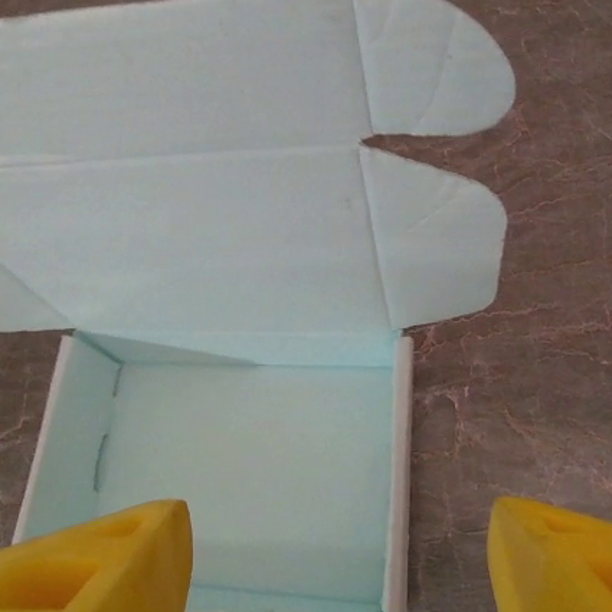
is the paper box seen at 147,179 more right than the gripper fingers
No
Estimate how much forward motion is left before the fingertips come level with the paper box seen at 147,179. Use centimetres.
9.2 centimetres ahead.
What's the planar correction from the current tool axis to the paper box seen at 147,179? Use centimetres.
Go 5.4 centimetres to the left and 3.7 centimetres up.
